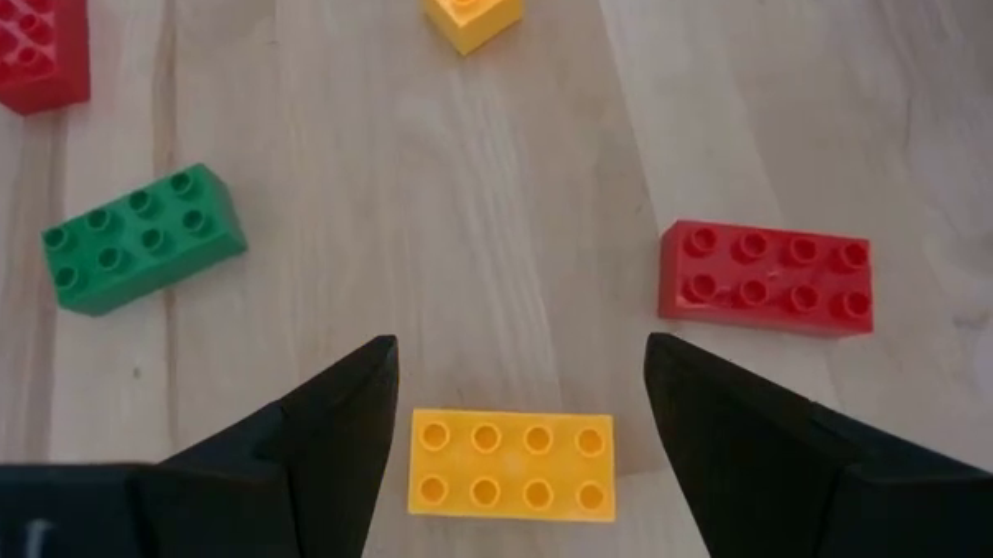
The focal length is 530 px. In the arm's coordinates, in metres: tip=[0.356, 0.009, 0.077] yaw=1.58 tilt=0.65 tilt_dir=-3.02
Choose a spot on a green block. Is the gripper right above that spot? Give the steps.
Green block: pixel (142, 237)
Where the gripper would land: (515, 384)
Gap right in the picture ≈ -0.130 m
Gap up in the picture ≈ 0.049 m
Picture right, in the arm's axes = (cos(yaw), sin(yaw)) = (cos(1.58), sin(1.58)) = (-0.009, 1.000)
Picture up, in the arm's axes = (-sin(yaw), cos(yaw)) = (-1.000, -0.009)
Move = gap right × picture right + gap up × picture up = -0.130 × (-0.009, 1.000) + 0.049 × (-1.000, -0.009) = (-0.048, -0.130) m
Goal = tip + move = (0.356, 0.009) + (-0.048, -0.130) = (0.308, -0.121) m
Length of the move = √((-0.048)² + (-0.130)²) = 0.139 m
Lined up (within 0.02 m)? 0.139 ≥ 0.02, so no
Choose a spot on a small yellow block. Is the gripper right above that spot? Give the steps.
Small yellow block: pixel (470, 2)
Where the gripper would land: (515, 384)
Gap right in the picture ≈ -0.014 m
Gap up in the picture ≈ 0.143 m
Picture right, in the arm's axes = (cos(yaw), sin(yaw)) = (cos(1.58), sin(1.58)) = (-0.009, 1.000)
Picture up, in the arm's axes = (-sin(yaw), cos(yaw)) = (-1.000, -0.009)
Move = gap right × picture right + gap up × picture up = -0.014 × (-0.009, 1.000) + 0.143 × (-1.000, -0.009) = (-0.143, -0.015) m
Goal = tip + move = (0.356, 0.009) + (-0.143, -0.015) = (0.213, -0.006) m
Length of the move = √((-0.143)² + (-0.015)²) = 0.144 m
Lined up (within 0.02 m)? 0.144 ≥ 0.02, so no
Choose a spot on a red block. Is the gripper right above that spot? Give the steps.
Red block: pixel (763, 275)
Where the gripper would land: (515, 384)
Gap right in the picture ≈ 0.083 m
Gap up in the picture ≈ 0.033 m
Picture right, in the arm's axes = (cos(yaw), sin(yaw)) = (cos(1.58), sin(1.58)) = (-0.009, 1.000)
Picture up, in the arm's axes = (-sin(yaw), cos(yaw)) = (-1.000, -0.009)
Move = gap right × picture right + gap up × picture up = 0.083 × (-0.009, 1.000) + 0.033 × (-1.000, -0.009) = (-0.034, 0.083) m
Goal = tip + move = (0.356, 0.009) + (-0.034, 0.083) = (0.322, 0.092) m
Length of the move = √((-0.034)² + 0.083²) = 0.090 m
Lined up (within 0.02 m)? 0.090 ≥ 0.02, so no
